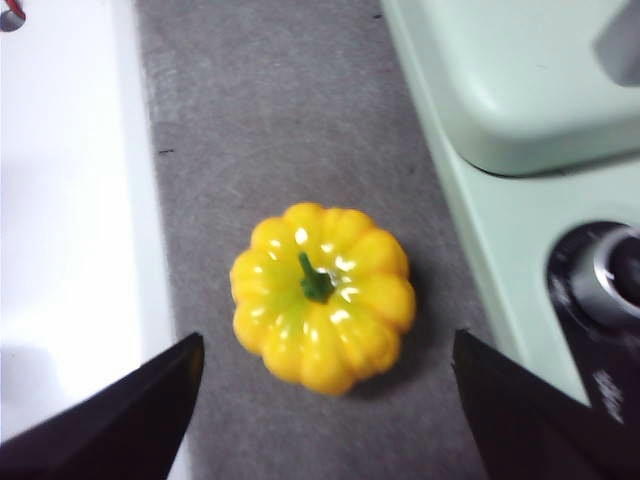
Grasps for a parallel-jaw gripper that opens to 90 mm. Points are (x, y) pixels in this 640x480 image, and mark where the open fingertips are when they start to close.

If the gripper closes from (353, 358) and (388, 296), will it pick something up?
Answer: No

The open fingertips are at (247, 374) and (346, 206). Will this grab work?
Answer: Yes

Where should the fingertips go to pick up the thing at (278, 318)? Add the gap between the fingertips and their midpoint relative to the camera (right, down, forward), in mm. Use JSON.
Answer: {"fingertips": [[229, 329], [418, 268]], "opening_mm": 90, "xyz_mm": [-2, 27, 204]}

